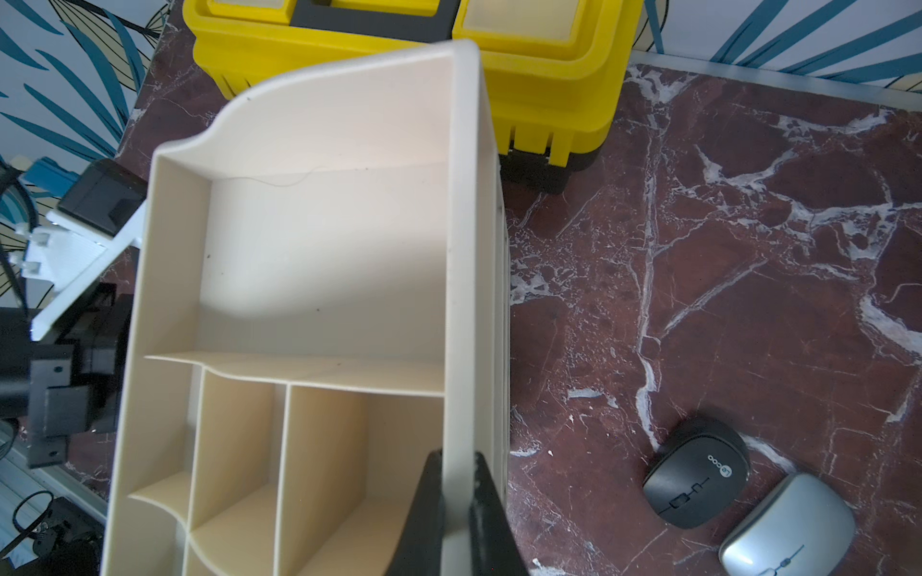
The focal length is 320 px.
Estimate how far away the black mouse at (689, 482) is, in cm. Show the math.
Physical size ~ 10.0 cm
Edges: (660, 517), (733, 430)
Apparent size = sqrt((733 - 660)**2 + (517 - 430)**2) = 114 px
Distance from the camera = focal length * physical size / apparent size = 320 * 10.0 / 114 = 28.1 cm
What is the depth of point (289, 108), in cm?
11.9
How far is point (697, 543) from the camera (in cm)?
30.5
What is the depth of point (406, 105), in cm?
11.4
